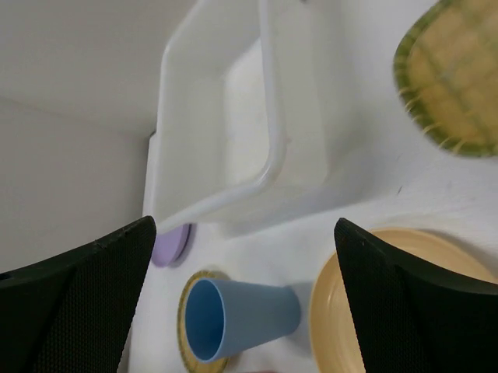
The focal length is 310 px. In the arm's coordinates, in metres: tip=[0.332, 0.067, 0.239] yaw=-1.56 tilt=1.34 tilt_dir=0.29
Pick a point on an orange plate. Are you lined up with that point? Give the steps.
Orange plate: pixel (334, 343)
Going straight down, the gripper lands at: (435, 255)
Error right in the image ≈ -0.114 m
Error up in the image ≈ -0.086 m
Image right, in the arm's axes = (cos(yaw), sin(yaw)) = (cos(-1.56), sin(-1.56)) = (0.011, -1.000)
Image up, in the arm's axes = (-sin(yaw), cos(yaw)) = (1.000, 0.011)
Move = error right × image right + error up × image up = -0.114 × (0.011, -1.000) + (-0.086) × (1.000, 0.011) = (-0.087, 0.113) m
Goal = tip + move = (0.332, 0.067) + (-0.087, 0.113) = (0.245, 0.180) m
Distance to move = √((-0.087)² + 0.113²) = 0.143 m
Lined up (within 0.02 m)? 0.143 ≥ 0.02, so no
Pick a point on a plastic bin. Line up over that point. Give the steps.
Plastic bin: pixel (241, 128)
Going straight down, the gripper lands at: (435, 255)
Error right in the image ≈ -0.286 m
Error up in the image ≈ 0.253 m
Image right, in the arm's axes = (cos(yaw), sin(yaw)) = (cos(-1.56), sin(-1.56)) = (0.011, -1.000)
Image up, in the arm's axes = (-sin(yaw), cos(yaw)) = (1.000, 0.011)
Move = error right × image right + error up × image up = -0.286 × (0.011, -1.000) + 0.253 × (1.000, 0.011) = (0.250, 0.289) m
Goal = tip + move = (0.332, 0.067) + (0.250, 0.289) = (0.582, 0.356) m
Distance to move = √(0.250² + 0.289²) = 0.382 m
Lined up already (within 0.02 m)? 0.382 ≥ 0.02, so no
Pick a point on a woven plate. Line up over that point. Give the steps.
Woven plate: pixel (447, 54)
Going straight down, the gripper lands at: (435, 255)
Error right in the image ≈ 0.053 m
Error up in the image ≈ 0.181 m
Image right, in the arm's axes = (cos(yaw), sin(yaw)) = (cos(-1.56), sin(-1.56)) = (0.011, -1.000)
Image up, in the arm's axes = (-sin(yaw), cos(yaw)) = (1.000, 0.011)
Move = error right × image right + error up × image up = 0.053 × (0.011, -1.000) + 0.181 × (1.000, 0.011) = (0.182, -0.051) m
Goal = tip + move = (0.332, 0.067) + (0.182, -0.051) = (0.514, 0.016) m
Distance to move = √(0.182² + (-0.051)²) = 0.189 m
Lined up already (within 0.02 m)? 0.189 ≥ 0.02, so no
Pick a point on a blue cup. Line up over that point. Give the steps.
Blue cup: pixel (232, 316)
Going straight down, the gripper lands at: (435, 255)
Error right in the image ≈ -0.161 m
Error up in the image ≈ -0.056 m
Image right, in the arm's axes = (cos(yaw), sin(yaw)) = (cos(-1.56), sin(-1.56)) = (0.011, -1.000)
Image up, in the arm's axes = (-sin(yaw), cos(yaw)) = (1.000, 0.011)
Move = error right × image right + error up × image up = -0.161 × (0.011, -1.000) + (-0.056) × (1.000, 0.011) = (-0.058, 0.160) m
Goal = tip + move = (0.332, 0.067) + (-0.058, 0.160) = (0.274, 0.227) m
Distance to move = √((-0.058)² + 0.160²) = 0.170 m
Lined up already (within 0.02 m)? 0.170 ≥ 0.02, so no
